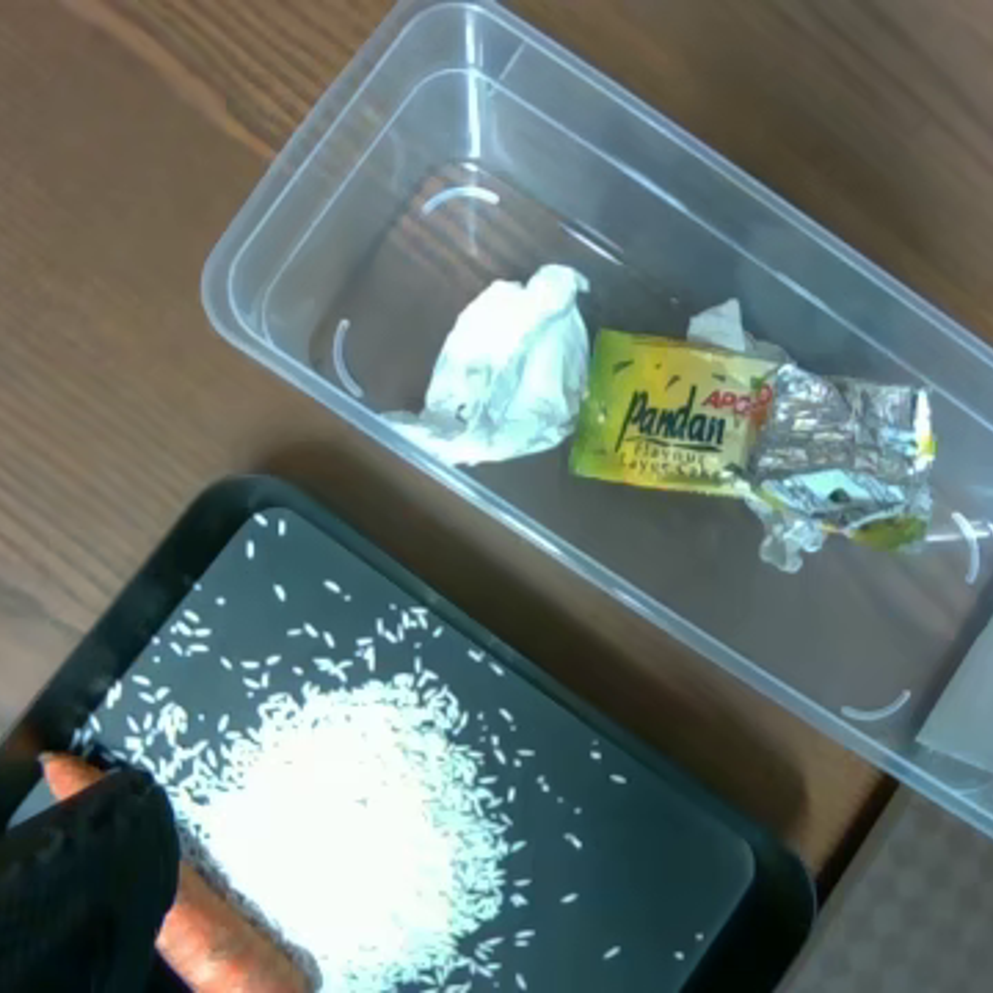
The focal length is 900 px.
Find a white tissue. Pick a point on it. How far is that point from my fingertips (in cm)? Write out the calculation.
Where the fingertips would meet: pixel (577, 815), depth ~ 9.5 cm
White tissue: pixel (508, 373), depth ~ 32.6 cm
Forward = object depth - fingertip depth = 32.6 - 9.5 = 23.1 cm
Right of the fingertips ~ -2.7 cm
Down from the fingertips ~ -7.9 cm
Total distance = sqrt(forward**2 + right**2 + down**2) = sqrt(23.1**2 + (-2.7)**2 + (-7.9)**2) = 24.6 cm
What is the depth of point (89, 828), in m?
0.08
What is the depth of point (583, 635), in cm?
36.3
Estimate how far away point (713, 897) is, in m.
0.36
